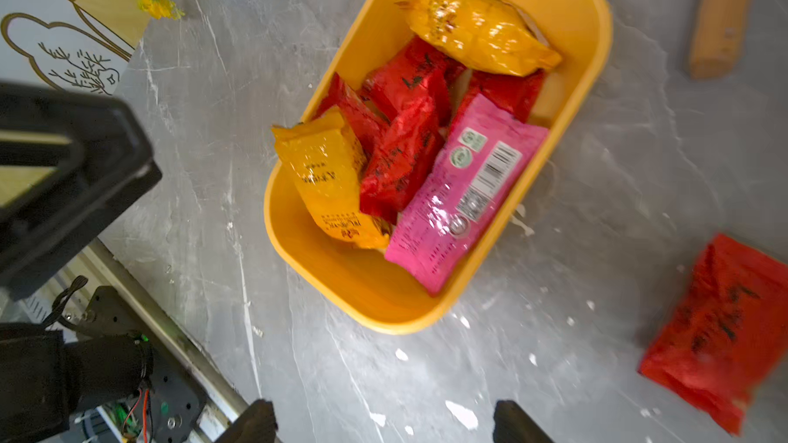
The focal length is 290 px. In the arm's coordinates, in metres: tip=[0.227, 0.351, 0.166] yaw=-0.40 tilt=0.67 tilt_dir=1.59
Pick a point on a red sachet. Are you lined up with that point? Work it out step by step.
Red sachet: pixel (719, 347)
Going straight down, the gripper lands at: (435, 341)
Error right in the picture ≈ 0.165 m
Error up in the picture ≈ 0.009 m (measured in the arm's xy plane; from this camera angle, the point appears below the landing spot)
Picture right, in the arm's axes = (cos(yaw), sin(yaw)) = (cos(-0.40), sin(-0.40)) = (0.921, -0.389)
Picture up, in the arm's axes = (-sin(yaw), cos(yaw)) = (0.389, 0.921)
Move = error right · picture right + error up · picture up = 0.165 · (0.921, -0.389) + 0.009 · (0.389, 0.921) = (0.155, -0.056) m
New position = tip + move = (0.227, 0.351) + (0.155, -0.056) = (0.382, 0.295) m
Length of the move = √(0.155² + (-0.056)²) = 0.165 m
Lined up (within 0.02 m)? 0.165 ≥ 0.02, so no
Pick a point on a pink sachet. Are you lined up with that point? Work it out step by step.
Pink sachet: pixel (487, 153)
Going straight down, the gripper lands at: (435, 341)
Error right in the picture ≈ 0.043 m
Error up in the picture ≈ 0.124 m
Picture right, in the arm's axes = (cos(yaw), sin(yaw)) = (cos(-0.40), sin(-0.40)) = (0.921, -0.389)
Picture up, in the arm's axes = (-sin(yaw), cos(yaw)) = (0.389, 0.921)
Move = error right · picture right + error up · picture up = 0.043 · (0.921, -0.389) + 0.124 · (0.389, 0.921) = (0.088, 0.097) m
New position = tip + move = (0.227, 0.351) + (0.088, 0.097) = (0.315, 0.448) m
Length of the move = √(0.088² + 0.097²) = 0.131 m
Lined up (within 0.02 m)? 0.131 ≥ 0.02, so no
